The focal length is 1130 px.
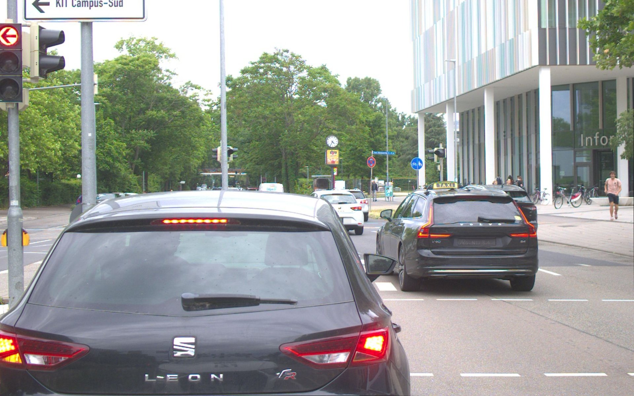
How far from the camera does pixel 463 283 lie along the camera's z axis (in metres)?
14.9

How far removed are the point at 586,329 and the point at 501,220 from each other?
2.99 m

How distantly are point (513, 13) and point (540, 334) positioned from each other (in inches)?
2515

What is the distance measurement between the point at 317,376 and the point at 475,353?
6.13m

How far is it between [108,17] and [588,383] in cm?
973

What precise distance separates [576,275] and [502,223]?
5.22 metres

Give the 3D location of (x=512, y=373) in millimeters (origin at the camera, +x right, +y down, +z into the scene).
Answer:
(1572, 1416, 8984)

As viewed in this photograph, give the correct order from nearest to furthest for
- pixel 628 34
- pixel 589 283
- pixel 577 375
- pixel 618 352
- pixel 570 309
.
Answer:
1. pixel 577 375
2. pixel 618 352
3. pixel 570 309
4. pixel 589 283
5. pixel 628 34

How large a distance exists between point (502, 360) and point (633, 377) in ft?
4.11

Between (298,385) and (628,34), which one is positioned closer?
(298,385)

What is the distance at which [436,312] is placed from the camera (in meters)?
13.4

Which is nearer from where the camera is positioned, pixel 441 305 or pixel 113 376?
pixel 113 376

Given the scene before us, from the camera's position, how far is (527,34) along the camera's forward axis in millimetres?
69290

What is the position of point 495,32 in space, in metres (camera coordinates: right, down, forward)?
(12.45, -11.09, 78.01)

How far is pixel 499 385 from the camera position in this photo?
27.9 feet

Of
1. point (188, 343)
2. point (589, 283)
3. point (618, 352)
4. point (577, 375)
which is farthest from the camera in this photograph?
point (589, 283)

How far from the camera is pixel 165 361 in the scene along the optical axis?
405 centimetres

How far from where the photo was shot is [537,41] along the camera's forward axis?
220 feet

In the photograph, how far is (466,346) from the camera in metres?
10.5

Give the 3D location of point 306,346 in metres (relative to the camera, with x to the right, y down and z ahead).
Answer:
(-0.03, 0.56, 4.15)

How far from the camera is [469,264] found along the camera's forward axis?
14388 millimetres

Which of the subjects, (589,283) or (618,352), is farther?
(589,283)

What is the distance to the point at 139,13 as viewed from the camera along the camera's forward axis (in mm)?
15993
